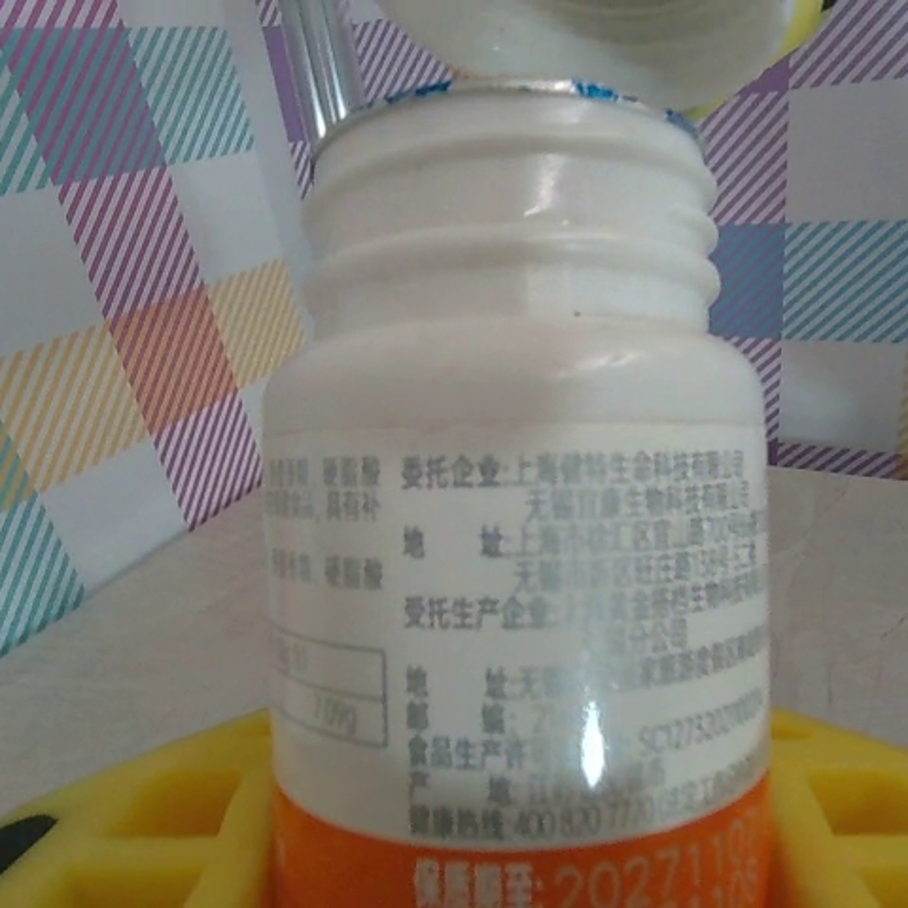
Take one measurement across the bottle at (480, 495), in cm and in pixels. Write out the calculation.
Physical size ≈ 4.1 cm
Edge pixels: (266, 499), (765, 492)
Apparent size = √((765 - 266)² + (499 - 492)²) = 499 px
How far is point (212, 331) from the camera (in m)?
0.58
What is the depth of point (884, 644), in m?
0.37
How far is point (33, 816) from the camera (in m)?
0.06
